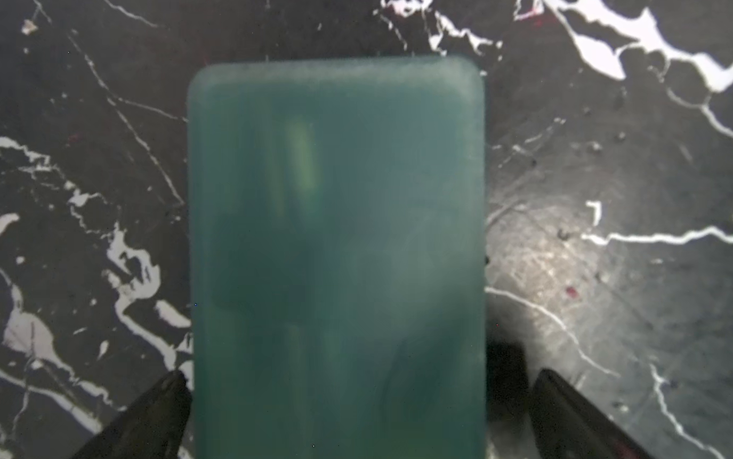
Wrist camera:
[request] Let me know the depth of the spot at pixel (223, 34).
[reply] 4.1 in
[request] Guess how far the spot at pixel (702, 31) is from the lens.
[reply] 3.6 in
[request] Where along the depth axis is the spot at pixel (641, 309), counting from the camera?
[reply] 4.1 in
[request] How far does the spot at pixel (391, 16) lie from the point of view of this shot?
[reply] 3.9 in
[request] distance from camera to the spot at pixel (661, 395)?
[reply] 4.2 in
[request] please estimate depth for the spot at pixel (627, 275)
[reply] 4.0 in
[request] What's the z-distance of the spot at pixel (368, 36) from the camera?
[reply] 3.9 in
